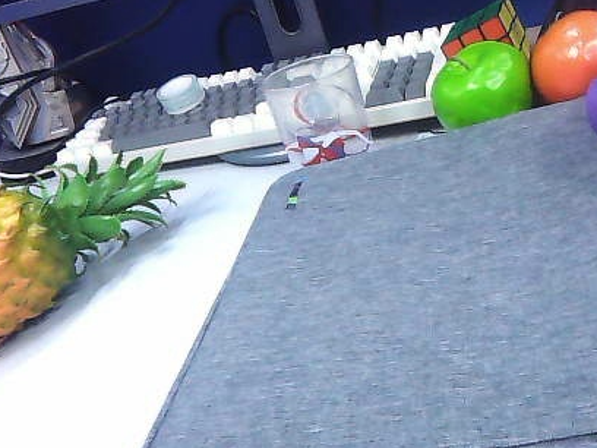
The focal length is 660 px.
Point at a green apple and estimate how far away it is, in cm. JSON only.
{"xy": [480, 84], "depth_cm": 51.7}
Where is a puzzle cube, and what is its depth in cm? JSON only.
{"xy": [483, 25], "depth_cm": 57.9}
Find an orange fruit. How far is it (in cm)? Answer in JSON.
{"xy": [577, 56], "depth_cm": 49.4}
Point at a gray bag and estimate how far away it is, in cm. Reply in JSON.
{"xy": [496, 356], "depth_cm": 30.9}
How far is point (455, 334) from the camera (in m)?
0.330
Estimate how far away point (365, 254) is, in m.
0.417
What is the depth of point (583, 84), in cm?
50.0
